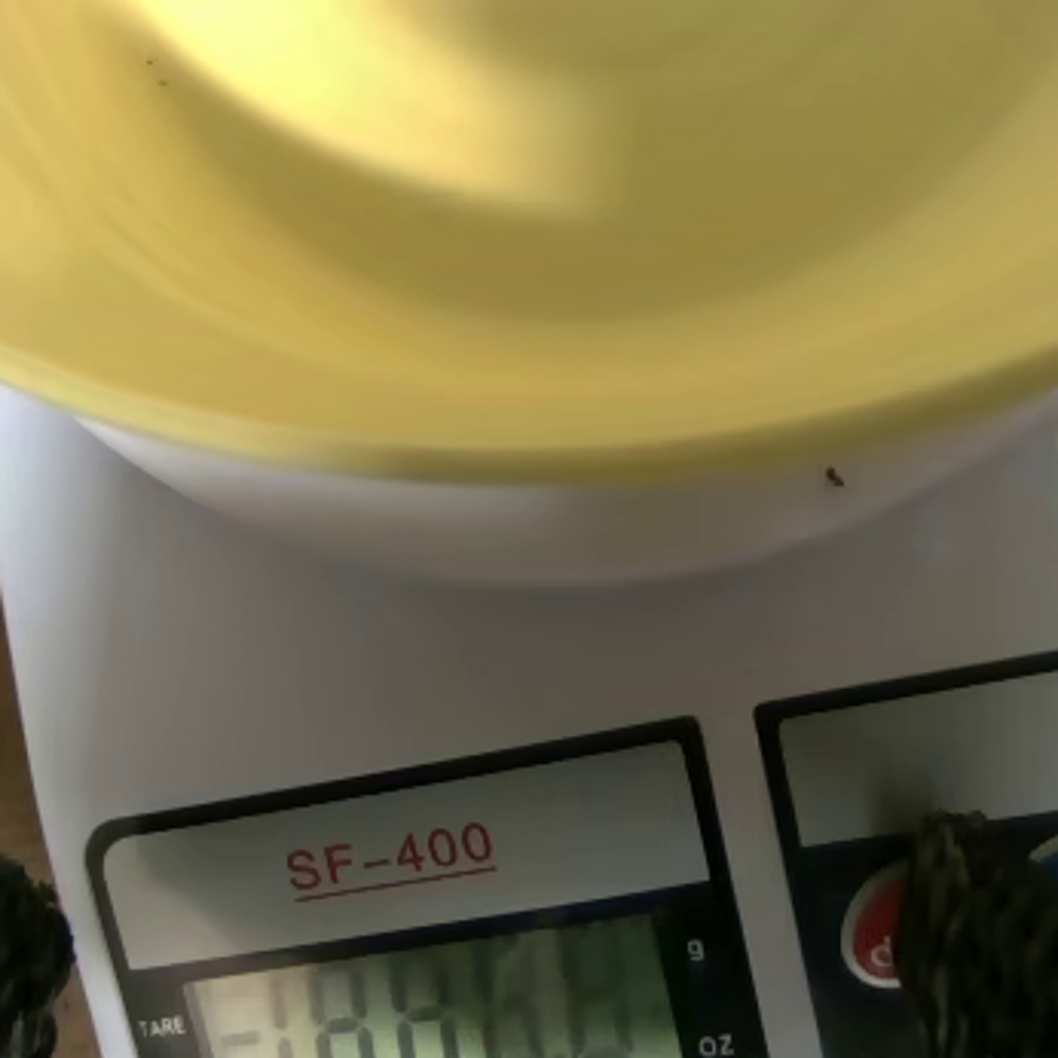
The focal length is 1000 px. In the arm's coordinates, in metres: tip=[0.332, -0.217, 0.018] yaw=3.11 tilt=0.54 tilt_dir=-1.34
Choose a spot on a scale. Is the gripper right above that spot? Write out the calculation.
Scale: at (374, 689)
Going straight down, the gripper lands at: (475, 887)
Gap right in the picture ~ -0.010 m
Gap up in the picture ~ 0.020 m
Picture right, in the arm's axes = (cos(yaw), sin(yaw)) = (cos(3.11), sin(3.11)) = (-1.000, 0.032)
Picture up, in the arm's axes = (-sin(yaw), cos(yaw)) = (-0.032, -1.000)
Move = gap right * picture right + gap up * picture up = -0.010 * (-1.000, 0.032) + 0.020 * (-0.032, -1.000) = (0.009, -0.020) m
New position = tip + move = (0.332, -0.217) + (0.009, -0.020) = (0.341, -0.237) m
Length of the move = sqrt(0.009**2 + (-0.020)**2) = 0.022 m
Lined up (within 0.02 m)? 0.022 >= 0.02, so no
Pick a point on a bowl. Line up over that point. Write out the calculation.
Bowl: at (402, 212)
Going straight down, the gripper lands at: (475, 887)
Gap right in the picture ~ -0.004 m
Gap up in the picture ~ 0.063 m
Picture right, in the arm's axes = (cos(yaw), sin(yaw)) = (cos(3.11), sin(3.11)) = (-1.000, 0.032)
Picture up, in the arm's axes = (-sin(yaw), cos(yaw)) = (-0.032, -1.000)
Move = gap right * picture right + gap up * picture up = -0.004 * (-1.000, 0.032) + 0.063 * (-0.032, -1.000) = (0.002, -0.063) m
New position = tip + move = (0.332, -0.217) + (0.002, -0.063) = (0.334, -0.280) m
Length of the move = sqrt(0.002**2 + (-0.063)**2) = 0.063 m
Lined up already (within 0.02 m)? 0.063 >= 0.02, so no
